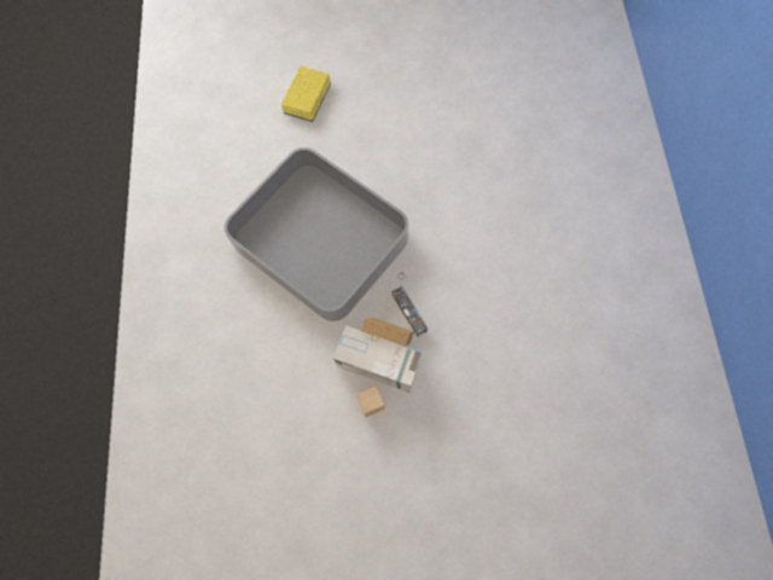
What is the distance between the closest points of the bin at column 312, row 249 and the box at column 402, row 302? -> About 3.8cm.
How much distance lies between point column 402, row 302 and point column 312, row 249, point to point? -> About 19.7cm.
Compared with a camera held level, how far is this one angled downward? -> About 70°.
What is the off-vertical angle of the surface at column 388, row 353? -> About 90°.
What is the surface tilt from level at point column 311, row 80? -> About 0°.
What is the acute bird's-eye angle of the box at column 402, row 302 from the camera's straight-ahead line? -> About 25°.
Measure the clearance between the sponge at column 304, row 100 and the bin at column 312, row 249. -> About 9.3cm.
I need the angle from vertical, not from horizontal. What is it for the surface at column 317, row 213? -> About 90°.
